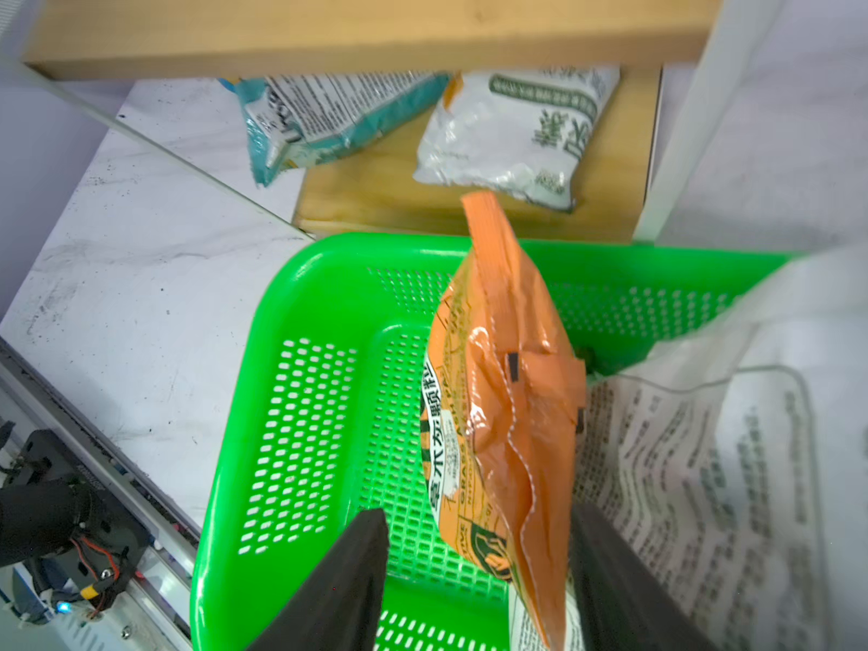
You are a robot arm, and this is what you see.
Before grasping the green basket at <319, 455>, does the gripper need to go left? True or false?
True
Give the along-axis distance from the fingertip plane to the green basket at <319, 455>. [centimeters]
14.4 cm
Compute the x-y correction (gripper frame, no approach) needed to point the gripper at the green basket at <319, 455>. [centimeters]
12.0 cm to the left / 12.6 cm down
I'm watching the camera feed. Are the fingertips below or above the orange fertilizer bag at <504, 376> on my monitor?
Below
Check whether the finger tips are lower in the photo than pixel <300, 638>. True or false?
False
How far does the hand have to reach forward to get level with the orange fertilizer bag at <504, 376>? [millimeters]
41 mm
